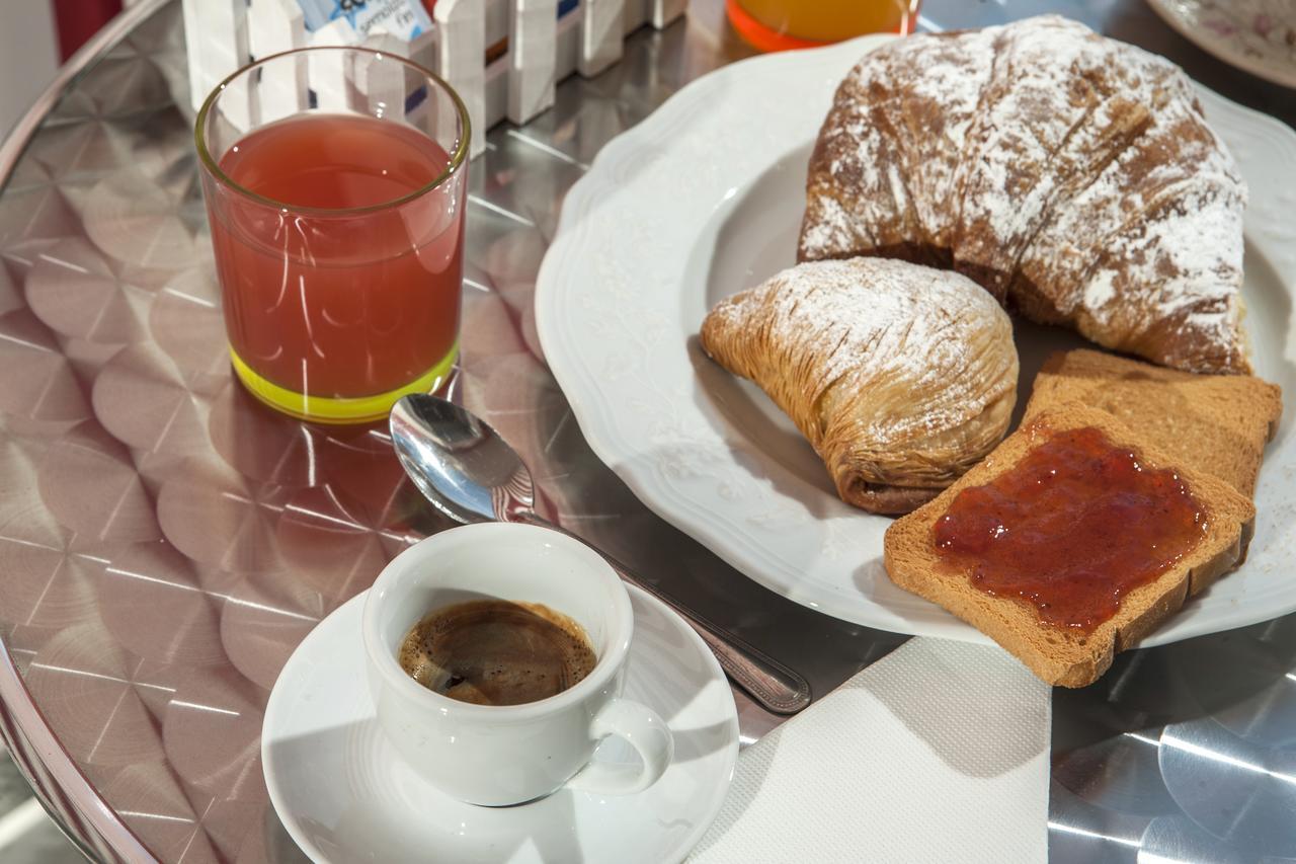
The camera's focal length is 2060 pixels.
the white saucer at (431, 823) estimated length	11 centimeters
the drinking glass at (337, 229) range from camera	53 centimeters
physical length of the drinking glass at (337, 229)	10 centimeters
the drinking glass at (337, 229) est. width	7 centimeters
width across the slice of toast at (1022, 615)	7 centimeters
